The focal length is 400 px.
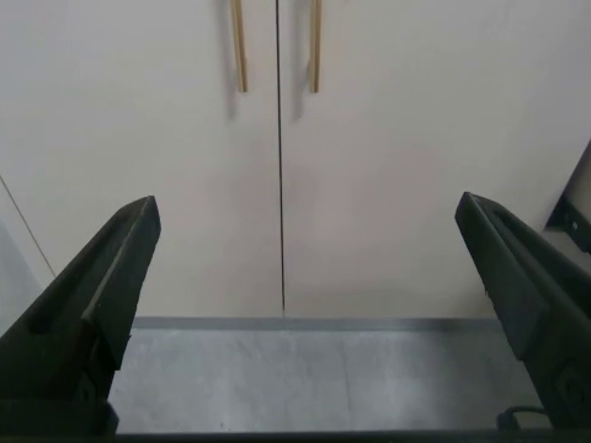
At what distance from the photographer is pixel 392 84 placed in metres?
0.47

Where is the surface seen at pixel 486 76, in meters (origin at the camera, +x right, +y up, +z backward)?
(0.223, 0.169, -0.472)

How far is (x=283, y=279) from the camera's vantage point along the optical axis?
0.68m

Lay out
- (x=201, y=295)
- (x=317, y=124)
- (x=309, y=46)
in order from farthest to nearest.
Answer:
(x=201, y=295)
(x=317, y=124)
(x=309, y=46)

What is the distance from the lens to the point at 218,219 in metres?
0.59

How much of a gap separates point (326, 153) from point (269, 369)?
463mm

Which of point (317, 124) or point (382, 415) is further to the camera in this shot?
point (382, 415)

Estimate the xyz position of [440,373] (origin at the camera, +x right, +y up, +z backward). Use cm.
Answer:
(28.1, -29.8, -78.0)

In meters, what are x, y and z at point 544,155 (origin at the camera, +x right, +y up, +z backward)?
(0.334, 0.088, -0.543)

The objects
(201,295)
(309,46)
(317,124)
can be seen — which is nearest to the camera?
(309,46)

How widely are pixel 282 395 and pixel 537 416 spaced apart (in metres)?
0.46

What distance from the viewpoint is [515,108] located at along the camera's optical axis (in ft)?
1.64

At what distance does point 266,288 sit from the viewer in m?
0.69

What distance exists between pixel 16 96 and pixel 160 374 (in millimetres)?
542

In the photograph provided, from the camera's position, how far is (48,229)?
59.0cm

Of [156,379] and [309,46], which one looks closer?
[309,46]

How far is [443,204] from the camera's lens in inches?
23.21

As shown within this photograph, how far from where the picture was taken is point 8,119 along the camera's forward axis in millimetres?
479

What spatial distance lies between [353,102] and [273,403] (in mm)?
547

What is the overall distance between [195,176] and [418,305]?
1.524 feet

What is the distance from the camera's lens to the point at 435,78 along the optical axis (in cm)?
47.1

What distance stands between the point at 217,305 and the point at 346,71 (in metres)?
0.46

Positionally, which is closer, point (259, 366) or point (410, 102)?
point (410, 102)
